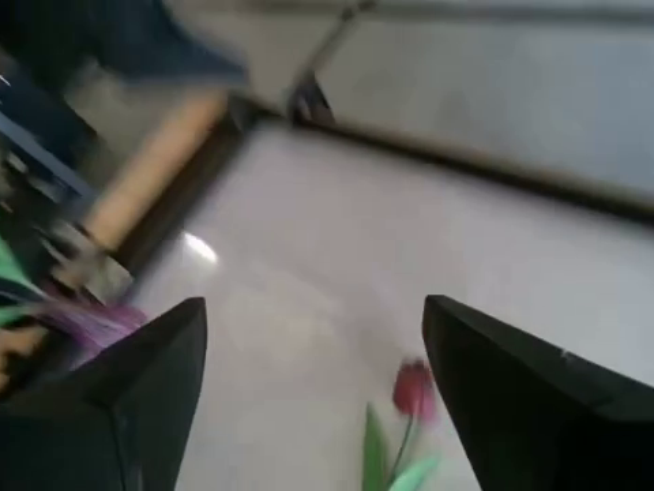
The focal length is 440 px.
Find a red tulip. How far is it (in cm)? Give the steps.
Pixel: (414, 382)
Edges: (414, 360), (414, 416)
Size in pixels = 416 - 360 = 56 px
Physical size ≈ 4.5 cm
Distance = focal length * physical size / size in pixels = 440 * 4.5 / 56 = 35.4 cm
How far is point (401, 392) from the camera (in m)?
0.359
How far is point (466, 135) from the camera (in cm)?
141.7
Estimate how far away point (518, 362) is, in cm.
7.1
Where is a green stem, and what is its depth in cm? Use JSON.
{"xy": [412, 420], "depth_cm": 35.8}
